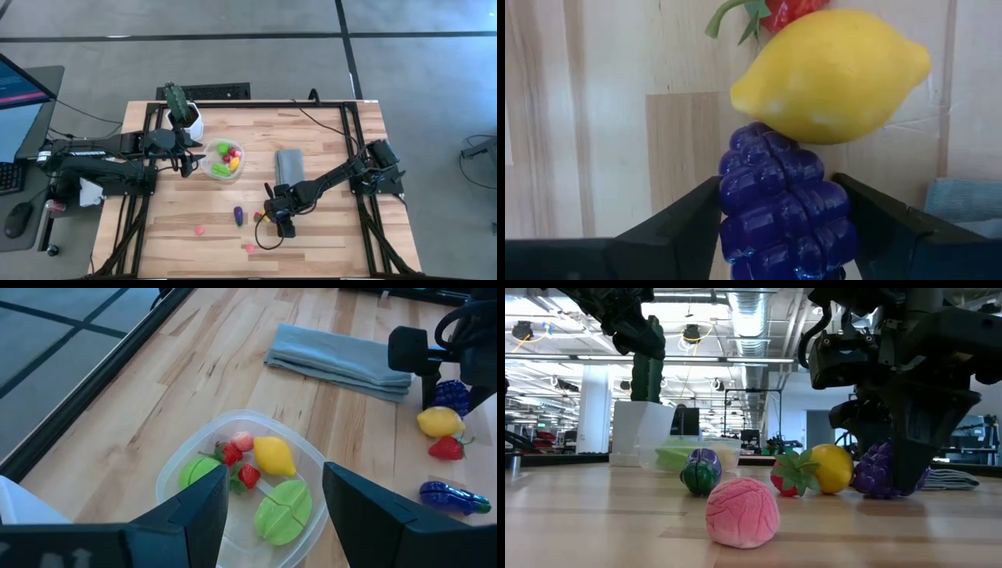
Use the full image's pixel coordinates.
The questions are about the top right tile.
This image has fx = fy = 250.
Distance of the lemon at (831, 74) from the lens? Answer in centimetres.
6.6 cm
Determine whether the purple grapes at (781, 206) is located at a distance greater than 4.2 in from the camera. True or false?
False
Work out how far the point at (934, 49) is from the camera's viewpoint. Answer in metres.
0.090 m
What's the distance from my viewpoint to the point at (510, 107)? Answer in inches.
5.1 in
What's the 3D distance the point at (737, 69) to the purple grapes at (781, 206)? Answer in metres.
0.061 m
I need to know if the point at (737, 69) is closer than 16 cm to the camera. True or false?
True
